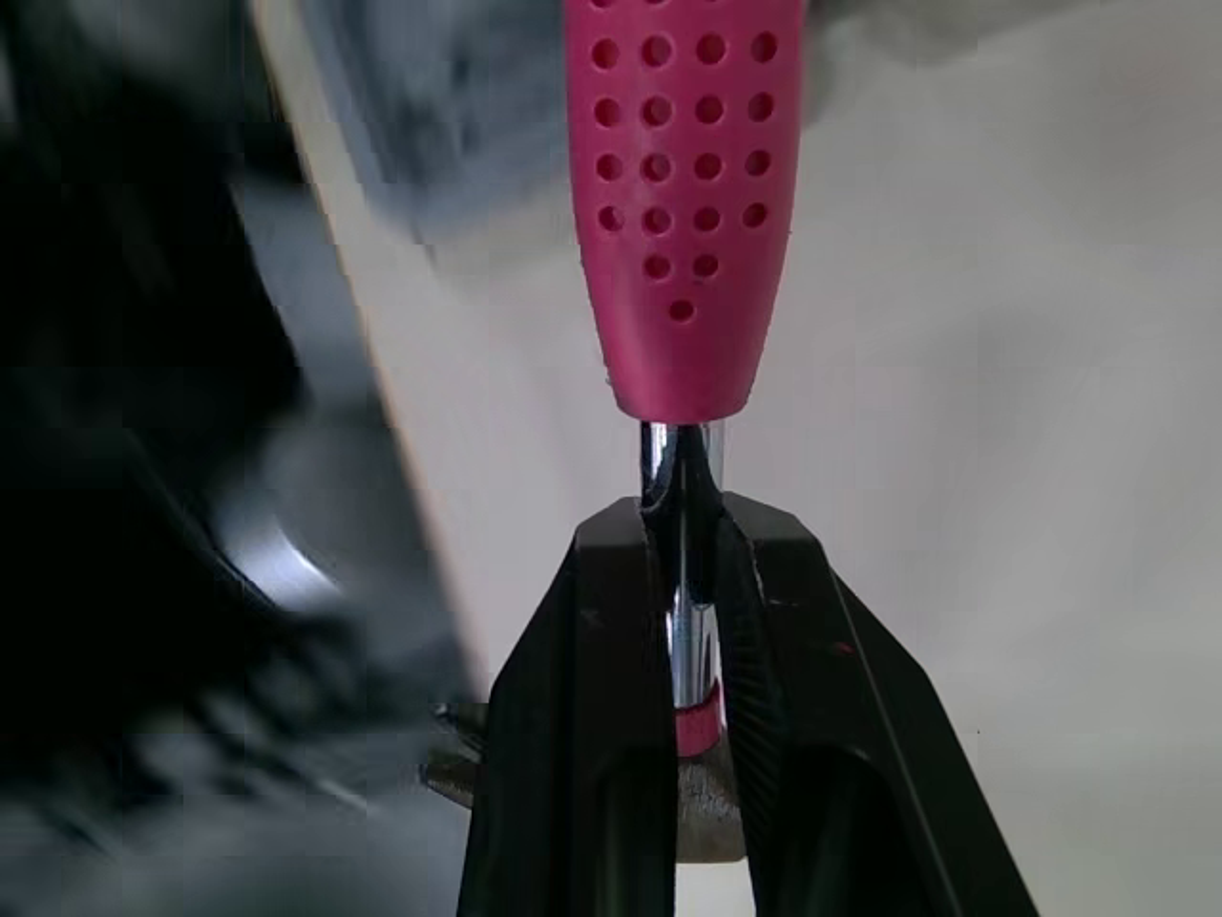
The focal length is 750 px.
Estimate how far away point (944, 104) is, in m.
0.160
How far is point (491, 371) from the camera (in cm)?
20.6
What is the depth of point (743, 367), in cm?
8.4
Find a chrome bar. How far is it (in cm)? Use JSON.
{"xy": [694, 616], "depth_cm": 9.5}
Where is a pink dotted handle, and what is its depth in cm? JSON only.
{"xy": [684, 86], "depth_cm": 6.9}
